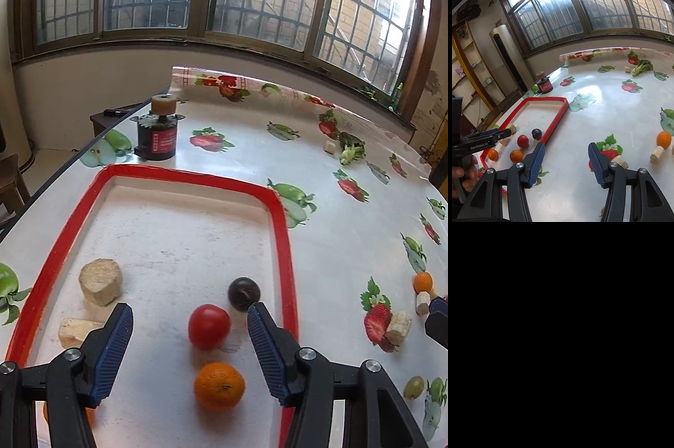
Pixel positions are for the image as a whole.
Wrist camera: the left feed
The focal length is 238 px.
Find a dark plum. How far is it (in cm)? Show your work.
Location: (243, 294)
Endpoints: (231, 303), (256, 283)
Apparent size = √((256 − 231)² + (303 − 283)²) = 32 px
Physical size ≈ 2.7 cm
Distance from the camera = focal length × physical size / apparent size = 238 × 2.7 / 32 = 20.1 cm
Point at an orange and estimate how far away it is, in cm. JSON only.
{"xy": [219, 386], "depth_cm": 13.2}
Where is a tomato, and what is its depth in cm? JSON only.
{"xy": [209, 326], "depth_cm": 16.0}
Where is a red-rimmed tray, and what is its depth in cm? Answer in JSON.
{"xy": [280, 220], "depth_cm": 23.9}
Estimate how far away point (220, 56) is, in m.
0.95
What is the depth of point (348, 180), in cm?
36.4
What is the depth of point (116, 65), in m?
1.08
